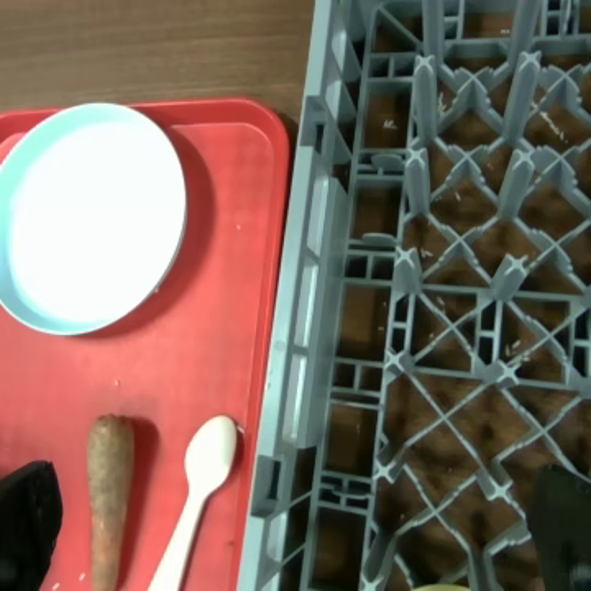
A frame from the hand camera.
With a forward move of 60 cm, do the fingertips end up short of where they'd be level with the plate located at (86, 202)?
nope
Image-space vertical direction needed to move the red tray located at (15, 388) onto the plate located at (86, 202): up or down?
up
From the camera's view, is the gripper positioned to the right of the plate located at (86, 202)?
yep
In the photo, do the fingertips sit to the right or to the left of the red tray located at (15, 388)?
right
